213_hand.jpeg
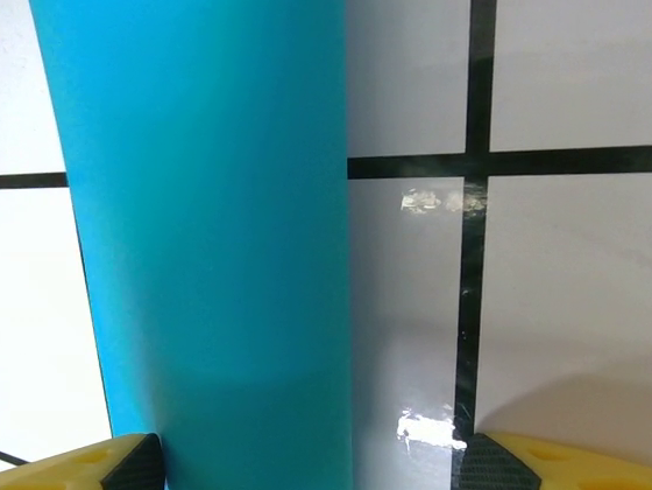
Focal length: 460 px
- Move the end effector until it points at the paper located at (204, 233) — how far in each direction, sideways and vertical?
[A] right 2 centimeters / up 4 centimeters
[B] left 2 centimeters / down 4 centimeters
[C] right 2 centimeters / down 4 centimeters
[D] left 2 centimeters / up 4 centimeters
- D
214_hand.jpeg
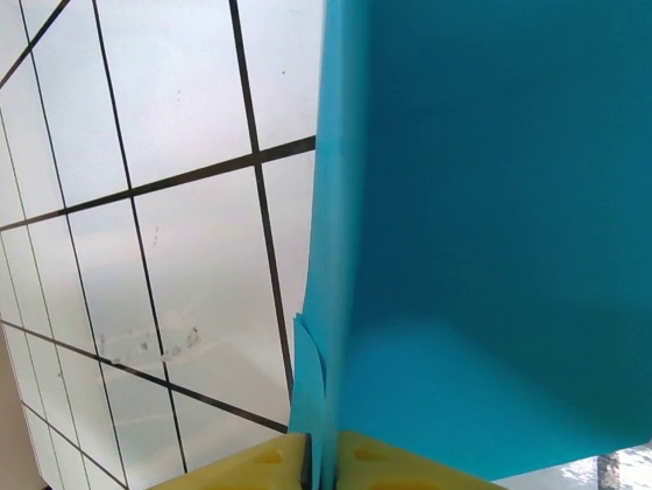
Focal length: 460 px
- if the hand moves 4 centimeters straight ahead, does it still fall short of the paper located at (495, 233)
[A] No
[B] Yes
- A
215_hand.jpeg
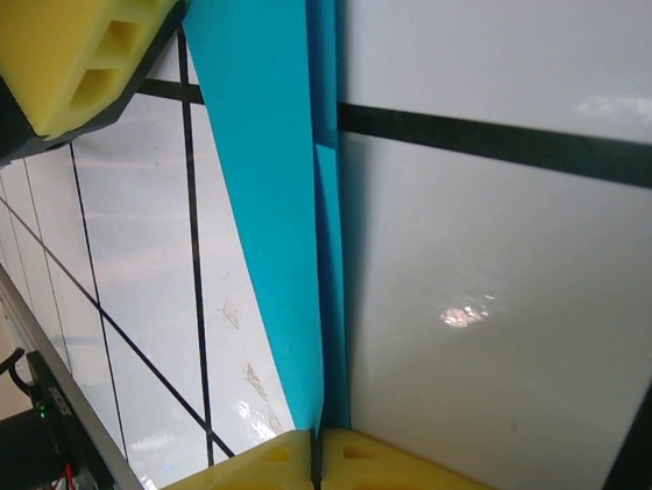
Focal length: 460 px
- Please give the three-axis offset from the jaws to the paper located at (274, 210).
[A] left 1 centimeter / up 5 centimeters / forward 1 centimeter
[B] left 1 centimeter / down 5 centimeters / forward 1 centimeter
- A
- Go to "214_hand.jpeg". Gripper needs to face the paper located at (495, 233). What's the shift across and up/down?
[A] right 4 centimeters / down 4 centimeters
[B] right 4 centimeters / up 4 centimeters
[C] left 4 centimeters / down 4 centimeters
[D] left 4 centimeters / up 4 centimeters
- B
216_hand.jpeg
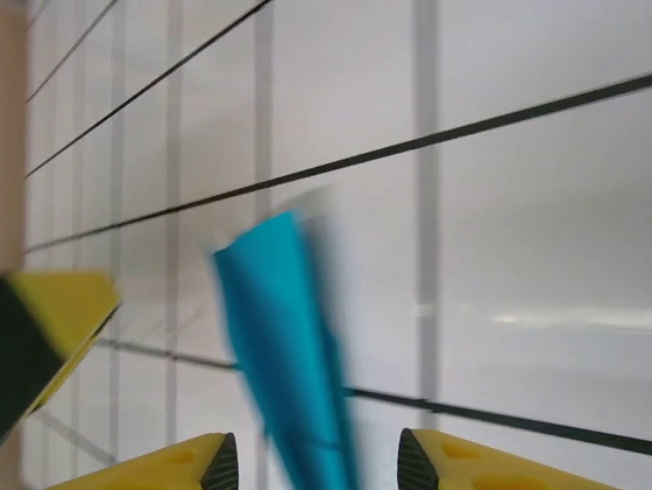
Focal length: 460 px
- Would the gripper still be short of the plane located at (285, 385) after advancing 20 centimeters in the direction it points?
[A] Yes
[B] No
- B
